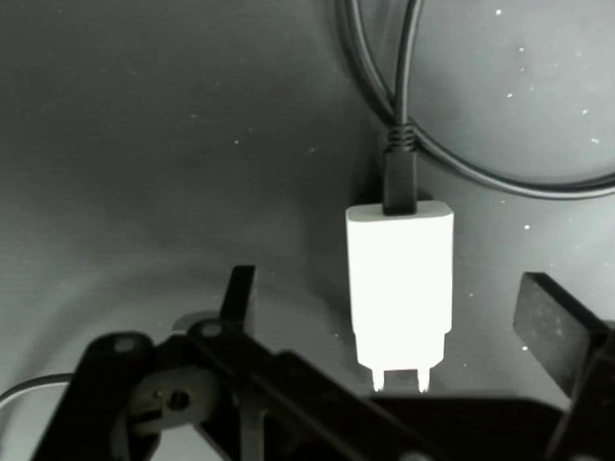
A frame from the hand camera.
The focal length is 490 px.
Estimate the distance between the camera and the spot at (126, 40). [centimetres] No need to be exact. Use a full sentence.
In this image, the depth of the spot at (126, 40) is roughly 18cm.

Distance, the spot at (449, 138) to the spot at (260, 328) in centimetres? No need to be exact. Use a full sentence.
The 3D distance between the spot at (449, 138) and the spot at (260, 328) comes to 11cm.

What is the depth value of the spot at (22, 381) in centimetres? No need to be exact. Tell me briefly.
The depth of the spot at (22, 381) is 23cm.

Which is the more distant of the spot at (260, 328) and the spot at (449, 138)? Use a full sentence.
In this photo, of the spot at (260, 328) and the spot at (449, 138), the more distant one is the spot at (260, 328).

